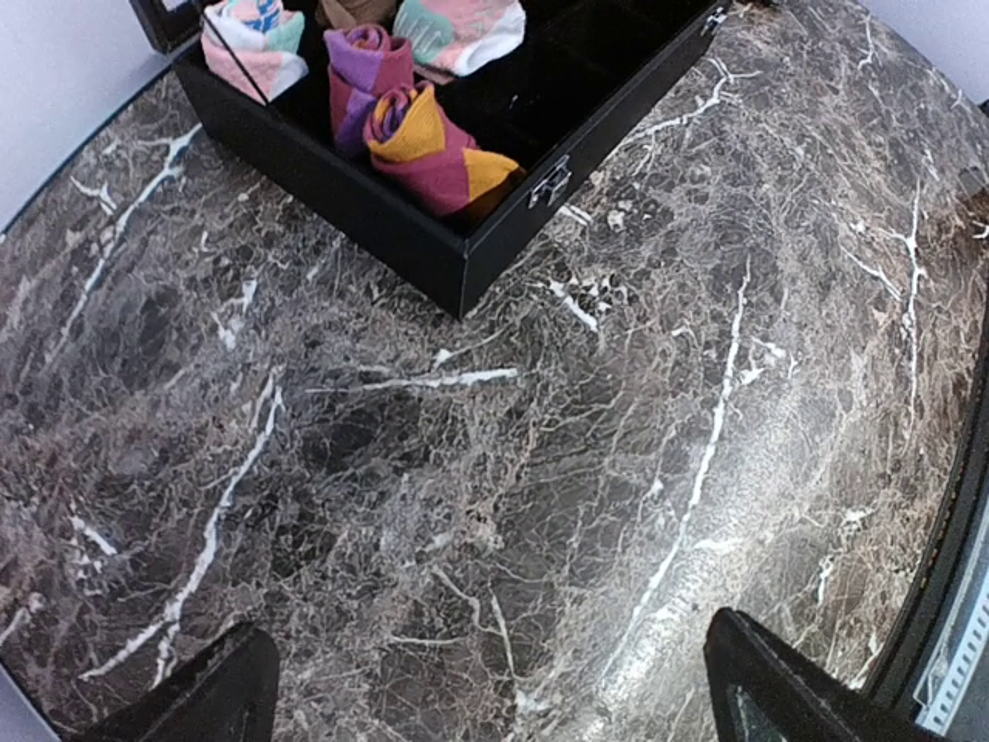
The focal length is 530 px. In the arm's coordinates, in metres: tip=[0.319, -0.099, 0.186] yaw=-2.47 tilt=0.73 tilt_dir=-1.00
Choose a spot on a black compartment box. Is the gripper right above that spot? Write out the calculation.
Black compartment box: at (519, 99)
Going straight down, the gripper lands at: (460, 581)
Error right in the picture ≈ 0.037 m
Error up in the picture ≈ 0.292 m
Picture right, in the arm's axes = (cos(yaw), sin(yaw)) = (cos(-2.47), sin(-2.47)) = (-0.783, -0.622)
Picture up, in the arm's axes = (-sin(yaw), cos(yaw)) = (0.622, -0.783)
Move = error right × picture right + error up × picture up = 0.037 × (-0.783, -0.622) + 0.292 × (0.622, -0.783) = (0.153, -0.252) m
Target = tip + move = (0.319, -0.099) + (0.153, -0.252) = (0.472, -0.351) m
Distance to move = √(0.153² + (-0.252)²) = 0.295 m
Lined up (within 0.02 m)? 0.295 ≥ 0.02, so no
